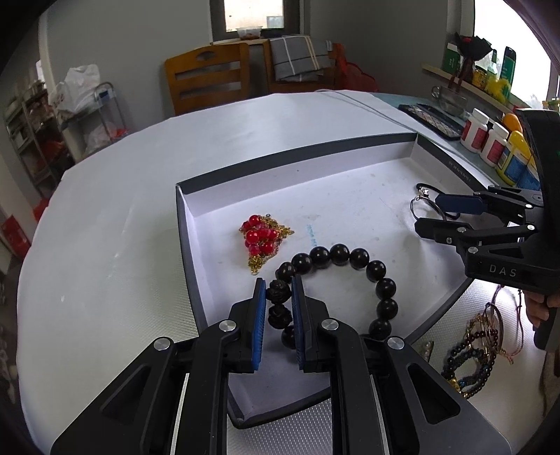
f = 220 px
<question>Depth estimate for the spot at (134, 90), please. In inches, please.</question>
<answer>28.2 inches</answer>
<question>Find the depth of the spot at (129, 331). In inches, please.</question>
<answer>4.7 inches</answer>
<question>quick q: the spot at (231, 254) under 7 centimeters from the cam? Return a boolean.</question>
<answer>false</answer>
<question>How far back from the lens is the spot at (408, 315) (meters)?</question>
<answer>0.123 meters</answer>
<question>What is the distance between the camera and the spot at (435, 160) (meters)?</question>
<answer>0.211 meters</answer>
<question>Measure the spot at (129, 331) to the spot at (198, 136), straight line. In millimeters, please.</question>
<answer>288 millimeters</answer>
